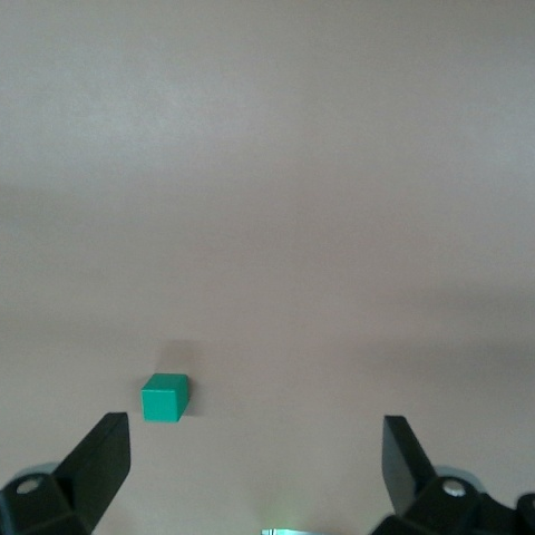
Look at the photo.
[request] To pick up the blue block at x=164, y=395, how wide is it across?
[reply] 6 centimetres
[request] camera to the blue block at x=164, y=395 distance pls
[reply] 58 centimetres
